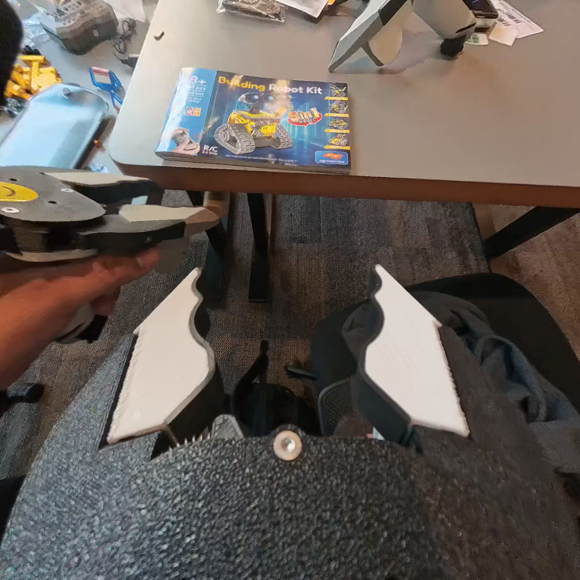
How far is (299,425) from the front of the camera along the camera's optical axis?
52.7 cm

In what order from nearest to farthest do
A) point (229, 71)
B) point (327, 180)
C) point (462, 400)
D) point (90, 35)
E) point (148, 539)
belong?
point (148, 539) → point (462, 400) → point (327, 180) → point (229, 71) → point (90, 35)

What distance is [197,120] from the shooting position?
9.58 inches

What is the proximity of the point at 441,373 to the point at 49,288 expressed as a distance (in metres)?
0.190

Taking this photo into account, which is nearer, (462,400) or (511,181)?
(462,400)

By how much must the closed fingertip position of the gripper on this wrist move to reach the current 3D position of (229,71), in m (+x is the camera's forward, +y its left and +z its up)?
(0.132, 0.070, 0.242)

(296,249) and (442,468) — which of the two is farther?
(296,249)

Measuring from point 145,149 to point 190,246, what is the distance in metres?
0.855

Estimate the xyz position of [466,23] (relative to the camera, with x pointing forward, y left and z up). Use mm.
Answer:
(292, -212, 320)

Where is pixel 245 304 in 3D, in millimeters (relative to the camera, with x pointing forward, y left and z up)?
(975, 179, -57)

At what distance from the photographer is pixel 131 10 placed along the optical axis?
0.423 m

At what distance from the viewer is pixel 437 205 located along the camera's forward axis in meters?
1.188

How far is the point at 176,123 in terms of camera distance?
23.9 cm

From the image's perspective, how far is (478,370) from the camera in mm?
74

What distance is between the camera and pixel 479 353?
1.138ft

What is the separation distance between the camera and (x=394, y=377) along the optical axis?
0.233 ft

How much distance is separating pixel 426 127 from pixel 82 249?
33.6 centimetres

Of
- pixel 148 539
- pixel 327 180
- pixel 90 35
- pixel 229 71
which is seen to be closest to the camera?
pixel 148 539

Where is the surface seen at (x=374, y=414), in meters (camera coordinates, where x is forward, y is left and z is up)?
(0.070, -0.024, -0.036)

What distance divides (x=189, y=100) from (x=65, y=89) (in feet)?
0.793

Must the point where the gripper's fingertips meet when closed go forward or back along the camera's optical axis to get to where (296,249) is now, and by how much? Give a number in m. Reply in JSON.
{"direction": "forward", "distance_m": 0.919}

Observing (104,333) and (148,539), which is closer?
(148,539)

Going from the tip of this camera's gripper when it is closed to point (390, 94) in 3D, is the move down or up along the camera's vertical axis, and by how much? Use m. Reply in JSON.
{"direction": "up", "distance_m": 0.215}

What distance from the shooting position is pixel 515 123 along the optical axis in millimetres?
278

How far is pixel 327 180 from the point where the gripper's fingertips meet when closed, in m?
0.140

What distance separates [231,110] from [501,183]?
28.8 centimetres

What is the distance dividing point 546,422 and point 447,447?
33.6 centimetres
